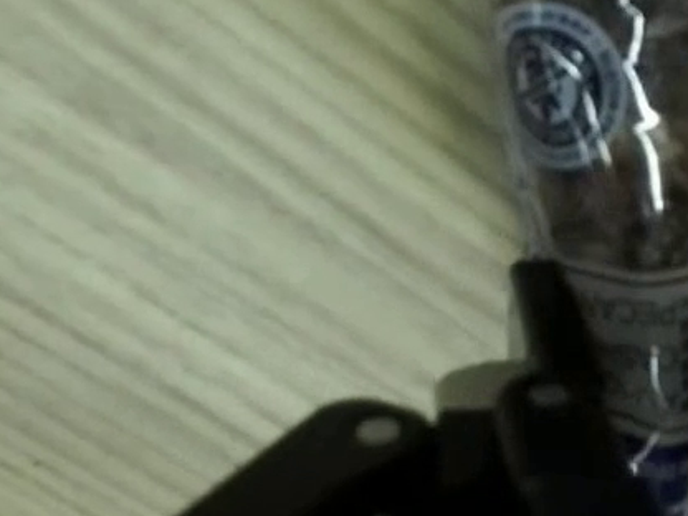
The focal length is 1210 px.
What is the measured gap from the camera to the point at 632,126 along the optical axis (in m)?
0.143

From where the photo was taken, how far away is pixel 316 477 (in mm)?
114

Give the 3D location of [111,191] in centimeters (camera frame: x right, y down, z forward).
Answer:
(-3.4, -1.0, 18.0)

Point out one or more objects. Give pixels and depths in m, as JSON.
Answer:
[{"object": "bar", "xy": [617, 76], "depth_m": 0.141}]

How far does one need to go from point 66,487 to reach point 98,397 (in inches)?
0.71

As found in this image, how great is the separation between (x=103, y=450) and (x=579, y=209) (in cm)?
9.1

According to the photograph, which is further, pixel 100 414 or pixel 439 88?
pixel 100 414

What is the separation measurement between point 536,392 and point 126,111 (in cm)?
7.9

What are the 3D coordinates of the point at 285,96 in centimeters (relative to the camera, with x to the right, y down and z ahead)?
(-0.8, -2.3, 17.3)

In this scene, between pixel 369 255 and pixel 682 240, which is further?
pixel 369 255

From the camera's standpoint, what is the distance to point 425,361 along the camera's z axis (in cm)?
18.8

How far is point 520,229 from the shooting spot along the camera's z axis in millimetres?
178

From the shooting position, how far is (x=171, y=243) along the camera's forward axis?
0.183m

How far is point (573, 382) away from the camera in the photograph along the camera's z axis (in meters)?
0.129

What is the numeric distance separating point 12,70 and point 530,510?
0.355 feet

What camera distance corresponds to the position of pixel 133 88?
0.174m

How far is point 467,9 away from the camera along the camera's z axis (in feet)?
0.546

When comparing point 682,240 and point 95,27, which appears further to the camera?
point 95,27
